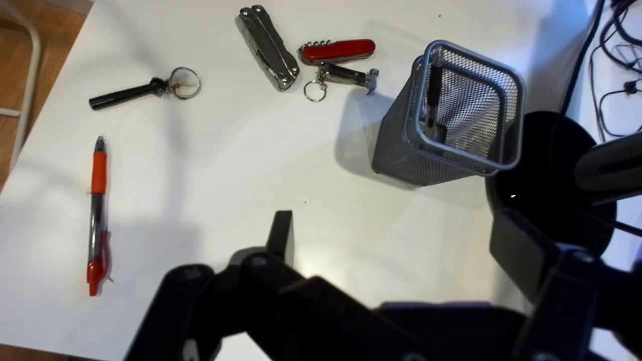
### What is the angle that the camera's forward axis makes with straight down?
18 deg

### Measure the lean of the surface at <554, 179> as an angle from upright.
83 deg

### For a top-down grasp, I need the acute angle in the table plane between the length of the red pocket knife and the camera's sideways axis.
16 deg

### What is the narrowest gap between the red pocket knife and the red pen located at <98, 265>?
21.9 cm

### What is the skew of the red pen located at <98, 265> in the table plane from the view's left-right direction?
84 deg

